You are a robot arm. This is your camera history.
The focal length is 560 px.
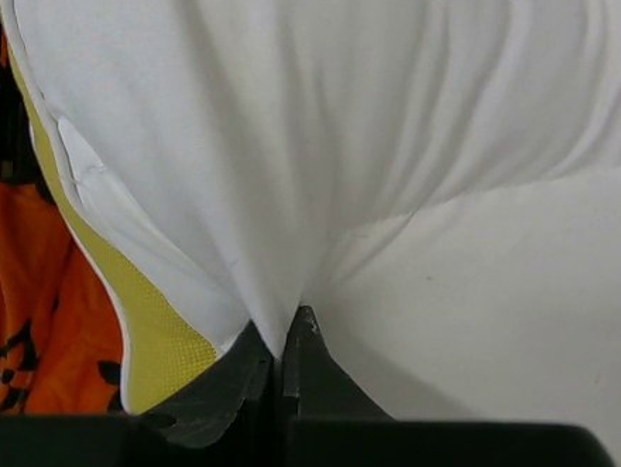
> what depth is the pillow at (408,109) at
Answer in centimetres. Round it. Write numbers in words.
seventeen centimetres
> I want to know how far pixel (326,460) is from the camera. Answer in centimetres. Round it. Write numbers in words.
three centimetres
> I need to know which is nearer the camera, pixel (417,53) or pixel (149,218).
pixel (149,218)
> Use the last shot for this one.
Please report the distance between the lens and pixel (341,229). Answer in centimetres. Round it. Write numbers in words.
seventeen centimetres
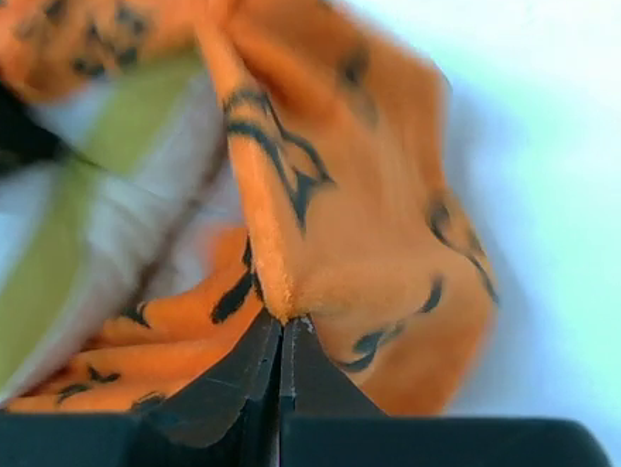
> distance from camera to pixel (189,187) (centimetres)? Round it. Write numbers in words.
thirty-four centimetres
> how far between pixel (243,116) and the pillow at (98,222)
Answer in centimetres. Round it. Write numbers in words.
nineteen centimetres
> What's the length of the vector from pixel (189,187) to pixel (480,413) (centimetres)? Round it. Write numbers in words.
twenty-one centimetres
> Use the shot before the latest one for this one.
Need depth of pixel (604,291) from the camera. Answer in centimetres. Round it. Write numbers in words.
nineteen centimetres
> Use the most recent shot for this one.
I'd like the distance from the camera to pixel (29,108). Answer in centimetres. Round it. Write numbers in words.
thirty-one centimetres
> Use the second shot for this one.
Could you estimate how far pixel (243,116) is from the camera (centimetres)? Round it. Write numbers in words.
seventeen centimetres
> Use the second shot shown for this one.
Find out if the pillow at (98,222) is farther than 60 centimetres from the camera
no
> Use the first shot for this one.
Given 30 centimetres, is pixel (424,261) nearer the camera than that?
yes
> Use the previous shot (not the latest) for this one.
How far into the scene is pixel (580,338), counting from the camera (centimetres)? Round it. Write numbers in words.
nineteen centimetres
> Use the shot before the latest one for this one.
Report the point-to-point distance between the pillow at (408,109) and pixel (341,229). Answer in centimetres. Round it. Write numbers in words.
four centimetres
